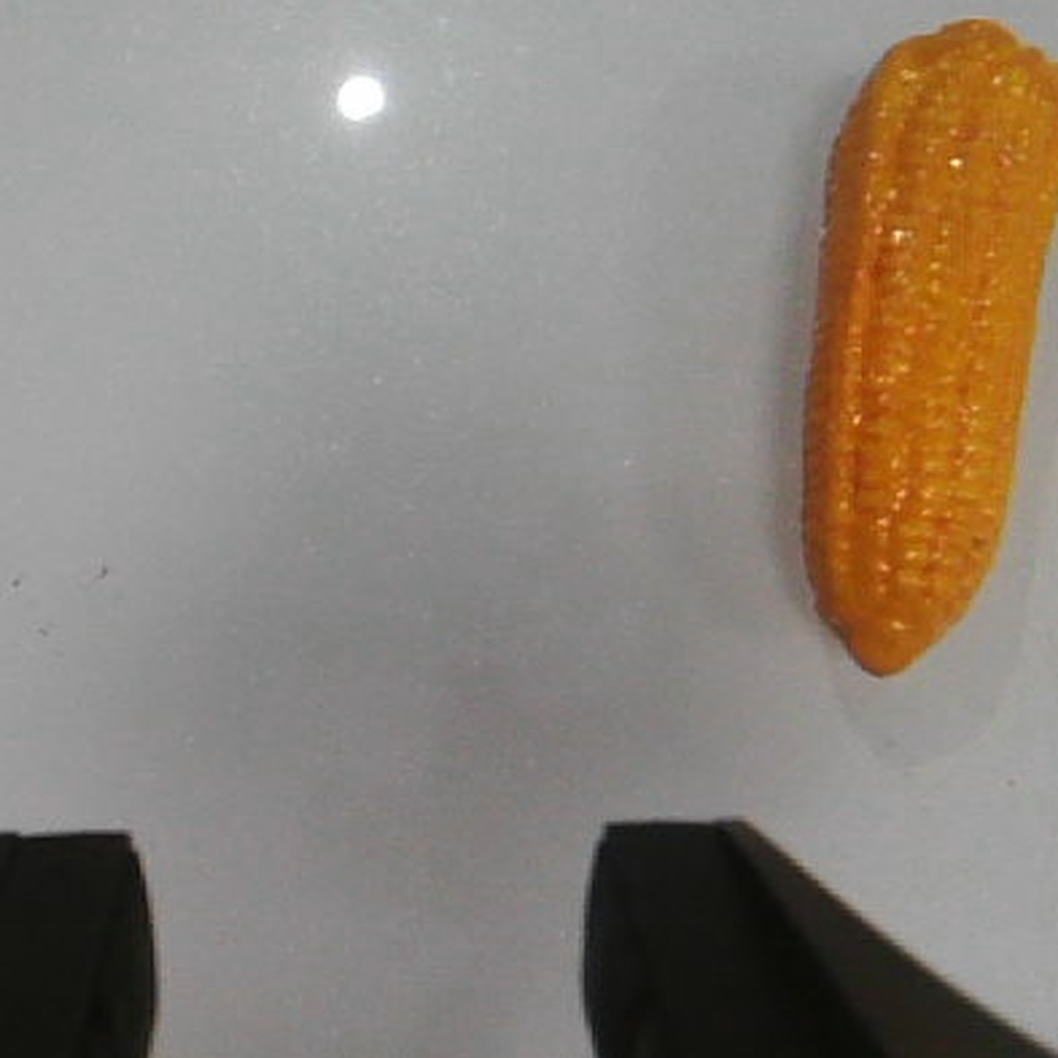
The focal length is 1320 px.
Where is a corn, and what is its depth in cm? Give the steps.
Pixel: (951, 149)
Opposite edges: (862, 666), (973, 24)
Size in pixels = √((973 - 862)² + (666 - 24)²) = 652 px
Real size ≈ 13.3 cm
Distance from the camera = focal length × real size / size in pixels = 1320 × 13.3 / 652 = 26.9 cm
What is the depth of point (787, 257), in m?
0.312
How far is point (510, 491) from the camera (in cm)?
31.4
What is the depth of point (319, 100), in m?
0.344
